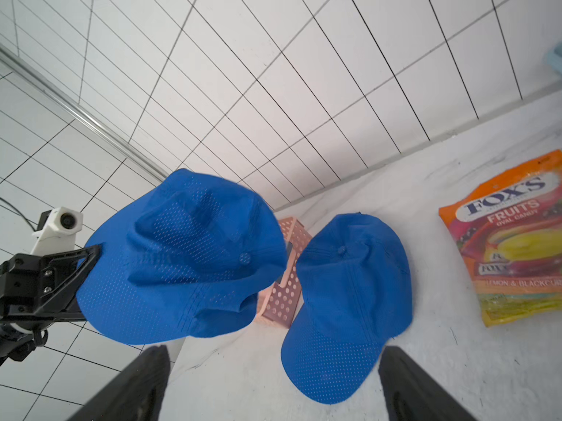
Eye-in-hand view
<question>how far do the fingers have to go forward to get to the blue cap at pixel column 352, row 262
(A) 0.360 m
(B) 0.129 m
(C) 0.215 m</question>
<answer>(C) 0.215 m</answer>
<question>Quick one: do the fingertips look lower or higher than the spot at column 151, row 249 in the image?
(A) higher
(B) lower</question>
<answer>(B) lower</answer>
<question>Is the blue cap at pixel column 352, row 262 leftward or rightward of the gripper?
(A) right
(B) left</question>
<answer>(A) right</answer>
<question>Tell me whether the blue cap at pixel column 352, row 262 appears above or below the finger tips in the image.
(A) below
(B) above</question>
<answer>(B) above</answer>
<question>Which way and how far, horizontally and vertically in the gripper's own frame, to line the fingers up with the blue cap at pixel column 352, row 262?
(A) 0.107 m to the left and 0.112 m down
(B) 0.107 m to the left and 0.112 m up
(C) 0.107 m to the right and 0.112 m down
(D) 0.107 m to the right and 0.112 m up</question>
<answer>(C) 0.107 m to the right and 0.112 m down</answer>
